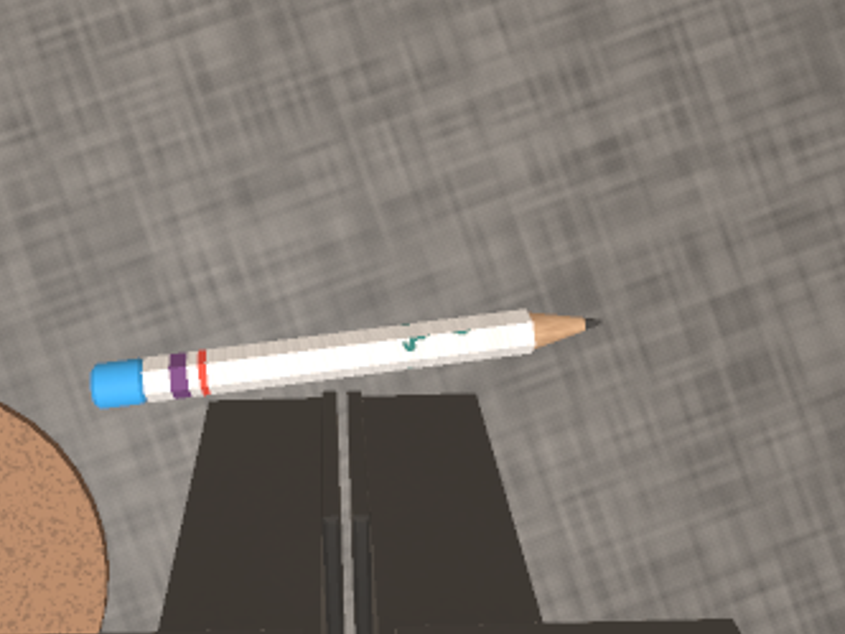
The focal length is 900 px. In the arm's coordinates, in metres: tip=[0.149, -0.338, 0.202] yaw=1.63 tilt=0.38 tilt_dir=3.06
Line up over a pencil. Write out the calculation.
Pencil: pixel (327, 357)
Going straight down, the gripper lands at: (315, 347)
Offset right in the picture ≈ 0.003 m
Offset up in the picture ≈ -0.002 m
Picture right, in the arm's axes = (cos(yaw), sin(yaw)) = (cos(1.63), sin(1.63)) = (-0.059, 0.998)
Picture up, in the arm's axes = (-sin(yaw), cos(yaw)) = (-0.998, -0.059)
Move = offset right * picture right + offset up * picture up = 0.003 * (-0.059, 0.998) + (-0.002) * (-0.998, -0.059) = (0.002, 0.003) m
Target = tip + move = (0.149, -0.338) + (0.002, 0.003) = (0.151, -0.335) m
Distance to move = sqrt(0.002^2 + 0.003^2) = 0.004 m
Lined up before moving (within 0.02 m)? 0.004 < 0.02, so yes
